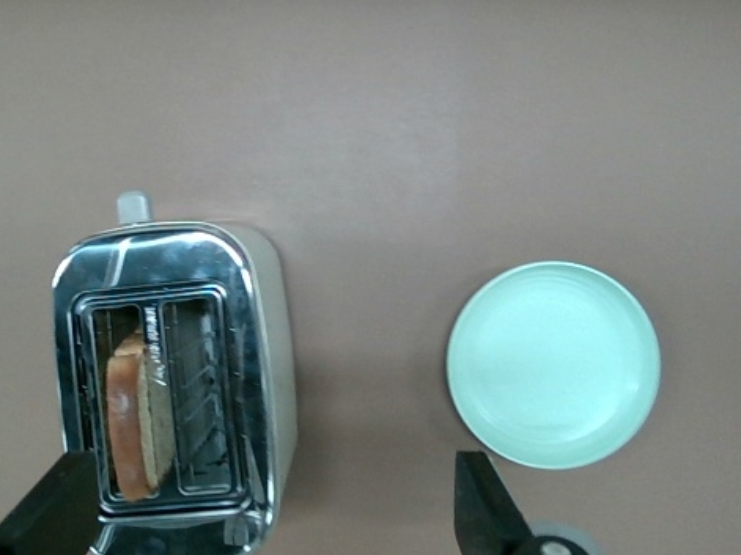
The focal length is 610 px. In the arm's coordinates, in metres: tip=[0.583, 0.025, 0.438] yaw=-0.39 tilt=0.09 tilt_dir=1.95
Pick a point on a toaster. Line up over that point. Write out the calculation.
Toaster: pixel (194, 290)
Where the gripper would land: (334, 285)
Error right in the picture ≈ -0.092 m
Error up in the picture ≈ 0.017 m
Picture right, in the arm's axes = (cos(yaw), sin(yaw)) = (cos(-0.39), sin(-0.39)) = (0.925, -0.380)
Picture up, in the arm's axes = (-sin(yaw), cos(yaw)) = (0.380, 0.925)
Move = error right × picture right + error up × picture up = -0.092 × (0.925, -0.380) + 0.017 × (0.380, 0.925) = (-0.079, 0.051) m
Goal = tip + move = (0.583, 0.025) + (-0.079, 0.051) = (0.504, 0.076) m
Distance to move = √((-0.079)² + 0.051²) = 0.094 m
Lined up to begin with (within 0.02 m)? 0.094 ≥ 0.02, so no
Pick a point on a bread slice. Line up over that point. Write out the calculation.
Bread slice: pixel (139, 400)
Where the gripper would land: (334, 285)
Error right in the picture ≈ -0.123 m
Error up in the picture ≈ -0.053 m
Picture right, in the arm's axes = (cos(yaw), sin(yaw)) = (cos(-0.39), sin(-0.39)) = (0.925, -0.380)
Picture up, in the arm's axes = (-sin(yaw), cos(yaw)) = (0.380, 0.925)
Move = error right × picture right + error up × picture up = -0.123 × (0.925, -0.380) + (-0.053) × (0.380, 0.925) = (-0.134, -0.002) m
Goal = tip + move = (0.583, 0.025) + (-0.134, -0.002) = (0.449, 0.023) m
Distance to move = √((-0.134)² + (-0.002)²) = 0.134 m
Lined up to begin with (within 0.02 m)? 0.134 ≥ 0.02, so no
